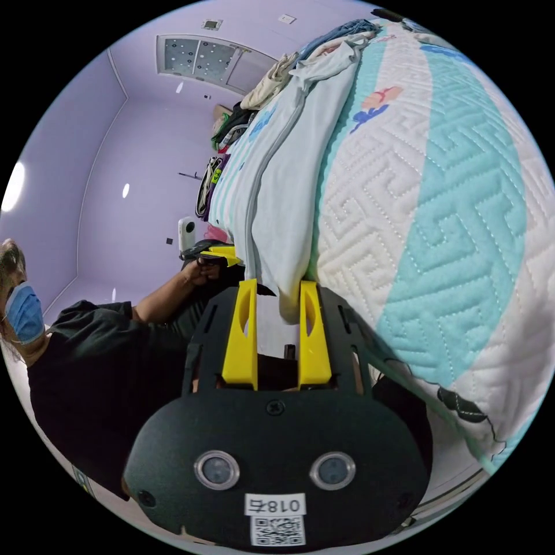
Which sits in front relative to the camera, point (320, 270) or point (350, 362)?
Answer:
point (350, 362)
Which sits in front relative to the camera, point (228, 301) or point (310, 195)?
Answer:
point (228, 301)
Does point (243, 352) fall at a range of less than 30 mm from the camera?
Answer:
no
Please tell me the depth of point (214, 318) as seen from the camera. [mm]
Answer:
approximately 84 mm
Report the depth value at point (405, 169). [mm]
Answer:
approximately 66 mm
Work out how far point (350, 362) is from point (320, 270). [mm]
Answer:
approximately 94 mm
